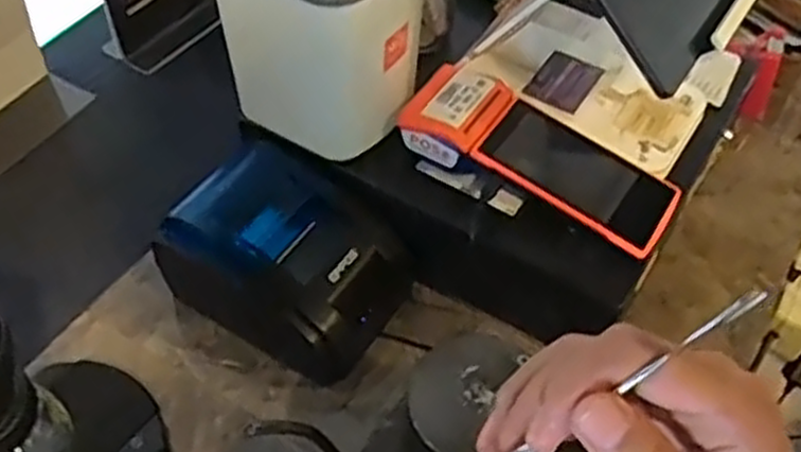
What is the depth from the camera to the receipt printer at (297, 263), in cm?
67.9
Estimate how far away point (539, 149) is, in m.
0.63
